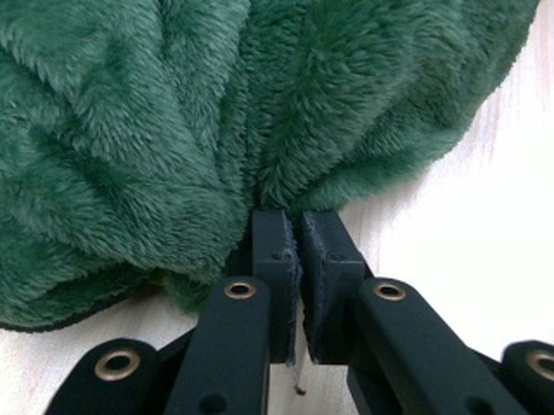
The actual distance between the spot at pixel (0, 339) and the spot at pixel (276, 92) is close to 4.3 inches.
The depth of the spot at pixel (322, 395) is 3.9 inches.
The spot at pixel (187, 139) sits 3.1 inches from the camera.
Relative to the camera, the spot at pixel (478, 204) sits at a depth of 4.9 inches.
